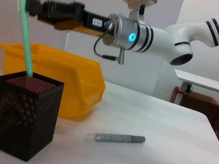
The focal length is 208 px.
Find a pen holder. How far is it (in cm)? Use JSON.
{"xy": [27, 116], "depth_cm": 28.7}
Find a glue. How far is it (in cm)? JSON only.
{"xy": [120, 138], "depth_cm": 41.4}
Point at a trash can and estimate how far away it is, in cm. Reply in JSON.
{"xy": [52, 55], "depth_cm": 55.8}
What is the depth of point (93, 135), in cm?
41.8
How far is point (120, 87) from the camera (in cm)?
80.8
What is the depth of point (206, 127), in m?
0.620
